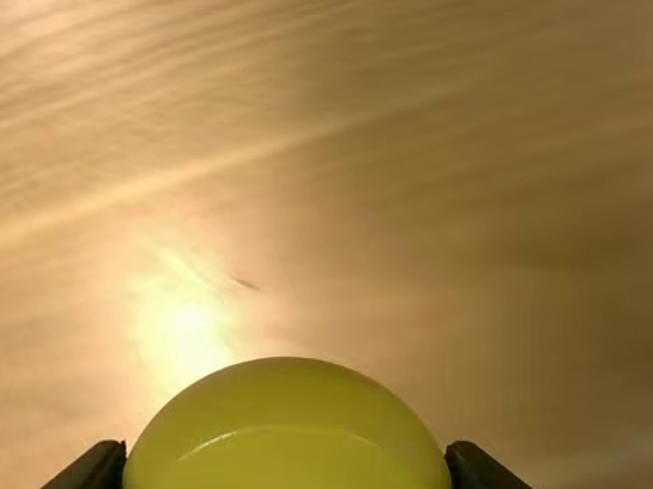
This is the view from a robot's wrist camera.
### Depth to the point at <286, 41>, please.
Roughly 21.8 centimeters.

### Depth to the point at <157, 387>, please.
Roughly 23.9 centimeters.

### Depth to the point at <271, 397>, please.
Roughly 8.0 centimeters.

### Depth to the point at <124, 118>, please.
Roughly 21.9 centimeters.

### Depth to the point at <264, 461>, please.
Roughly 7.7 centimeters.

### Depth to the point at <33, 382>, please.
Roughly 23.6 centimeters.

